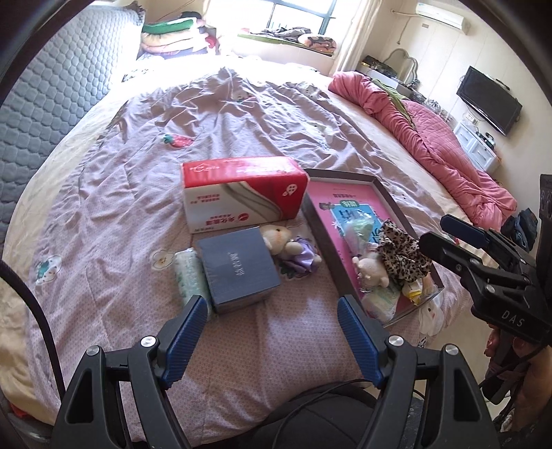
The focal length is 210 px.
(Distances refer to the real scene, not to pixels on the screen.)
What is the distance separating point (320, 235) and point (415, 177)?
59.1 cm

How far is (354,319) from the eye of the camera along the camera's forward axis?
9.2 cm

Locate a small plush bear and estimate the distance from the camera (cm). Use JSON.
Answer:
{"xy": [281, 238], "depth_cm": 26.9}

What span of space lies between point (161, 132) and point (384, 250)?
51.3cm

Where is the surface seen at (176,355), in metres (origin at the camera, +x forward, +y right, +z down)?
(0.071, -0.040, 0.047)

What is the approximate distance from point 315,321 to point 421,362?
0.692 feet

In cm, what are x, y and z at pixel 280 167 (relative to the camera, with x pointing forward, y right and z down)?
(29.9, 1.0, -10.9)

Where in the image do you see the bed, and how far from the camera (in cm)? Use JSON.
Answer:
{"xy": [104, 214], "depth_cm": 26.0}

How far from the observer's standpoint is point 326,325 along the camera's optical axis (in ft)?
0.860

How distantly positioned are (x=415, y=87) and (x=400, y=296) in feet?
10.245

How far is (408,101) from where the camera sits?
3.024 ft

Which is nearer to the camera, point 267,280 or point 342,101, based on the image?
point 267,280

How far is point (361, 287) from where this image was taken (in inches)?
10.31

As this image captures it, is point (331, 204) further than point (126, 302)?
Yes

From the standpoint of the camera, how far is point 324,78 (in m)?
1.253

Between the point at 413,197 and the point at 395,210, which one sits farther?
the point at 413,197

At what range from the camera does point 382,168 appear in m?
0.548

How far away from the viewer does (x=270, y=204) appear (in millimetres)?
308

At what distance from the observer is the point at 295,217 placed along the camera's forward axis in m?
0.354

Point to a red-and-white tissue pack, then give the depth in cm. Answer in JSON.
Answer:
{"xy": [242, 192], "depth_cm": 27.0}

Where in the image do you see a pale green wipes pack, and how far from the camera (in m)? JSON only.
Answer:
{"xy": [188, 275], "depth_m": 0.209}

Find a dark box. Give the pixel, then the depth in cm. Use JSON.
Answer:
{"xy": [238, 268], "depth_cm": 21.9}
